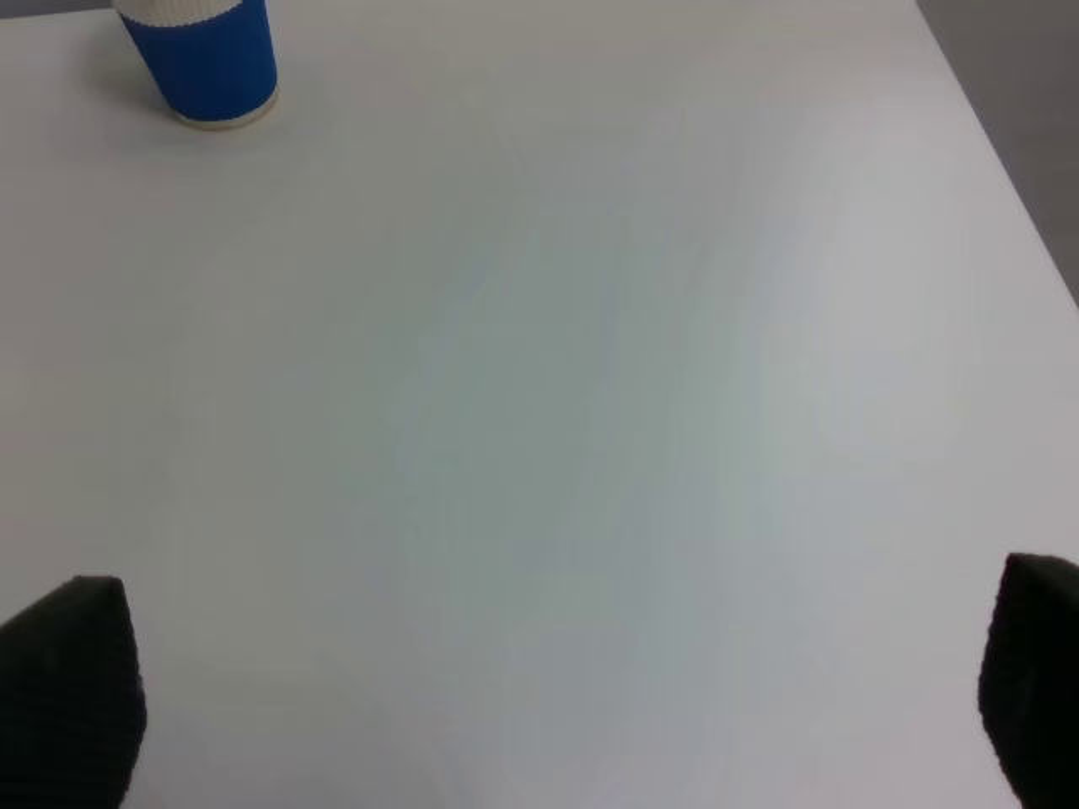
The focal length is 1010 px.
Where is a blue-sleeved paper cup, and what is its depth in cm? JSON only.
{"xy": [203, 59], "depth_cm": 47.2}
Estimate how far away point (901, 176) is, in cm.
47.0
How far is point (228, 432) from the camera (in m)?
0.394
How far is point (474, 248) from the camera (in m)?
0.453
